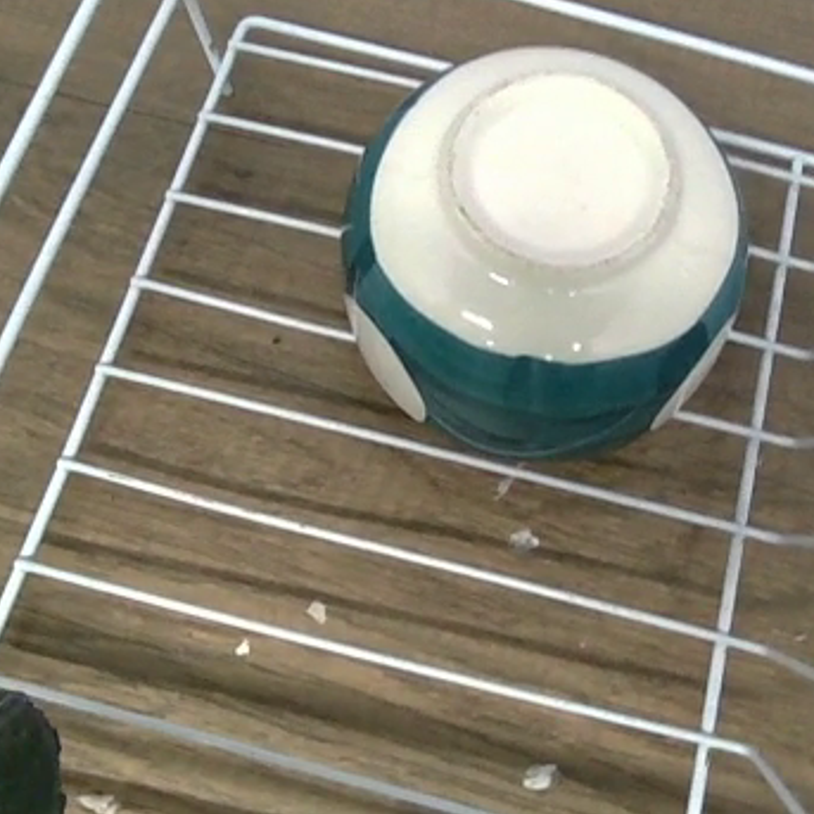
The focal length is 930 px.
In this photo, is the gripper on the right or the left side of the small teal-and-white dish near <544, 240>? left
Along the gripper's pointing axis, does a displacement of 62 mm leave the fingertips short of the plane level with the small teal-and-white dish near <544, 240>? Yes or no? Yes.
